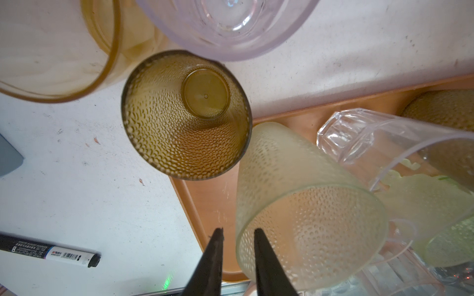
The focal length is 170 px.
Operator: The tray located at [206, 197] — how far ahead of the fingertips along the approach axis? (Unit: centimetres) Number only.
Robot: 10.5
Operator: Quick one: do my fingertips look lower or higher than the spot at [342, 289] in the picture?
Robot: higher
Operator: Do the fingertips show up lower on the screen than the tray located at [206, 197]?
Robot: yes
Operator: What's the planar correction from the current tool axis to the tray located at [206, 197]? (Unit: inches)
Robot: left 1.6, down 2.6
